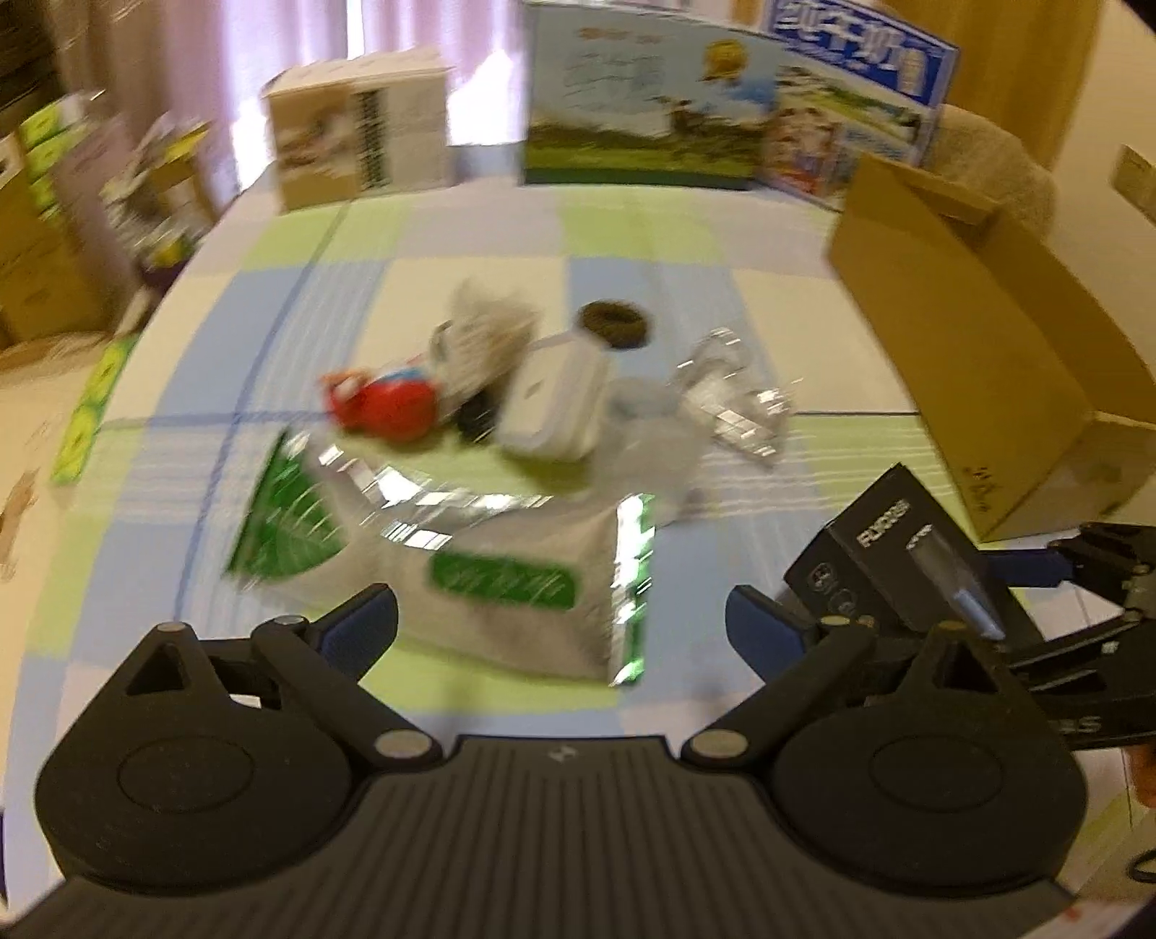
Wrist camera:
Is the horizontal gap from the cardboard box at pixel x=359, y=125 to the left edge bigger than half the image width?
no
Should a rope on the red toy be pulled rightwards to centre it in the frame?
yes
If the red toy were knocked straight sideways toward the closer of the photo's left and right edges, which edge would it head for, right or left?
left
